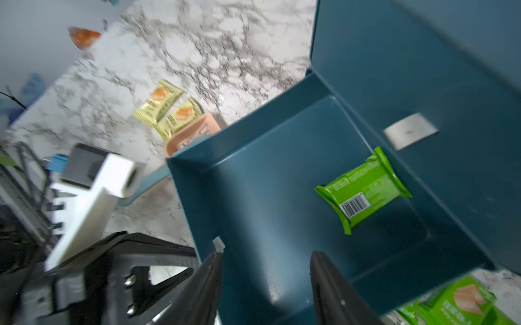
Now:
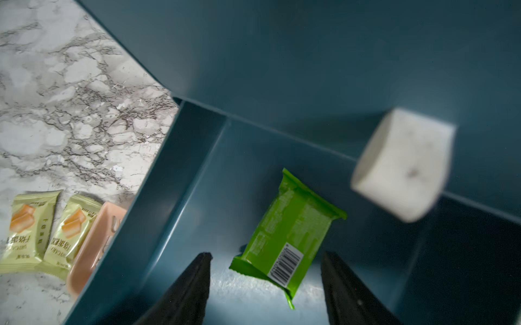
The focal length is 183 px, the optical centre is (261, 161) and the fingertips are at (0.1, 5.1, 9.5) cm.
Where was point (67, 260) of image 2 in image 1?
[170, 131]
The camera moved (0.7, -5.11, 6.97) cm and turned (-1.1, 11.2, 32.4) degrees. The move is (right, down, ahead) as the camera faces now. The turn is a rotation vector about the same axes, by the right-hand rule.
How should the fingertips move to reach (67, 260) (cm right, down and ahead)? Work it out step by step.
Same point in image 1: (170, 131)
Lens distortion: small, but non-square pixels can throw off triangulation
Depth: about 20.8 cm
Right of the camera: about -22.3 cm
Down from the camera: about 10.6 cm
Offset = (right, down, depth) - fingertips = (-22.3, 10.6, 20.8) - (0.1, 5.1, 9.5) = (-22.4, 5.5, 11.3) cm
Would the fingertips close on that exact spot? no
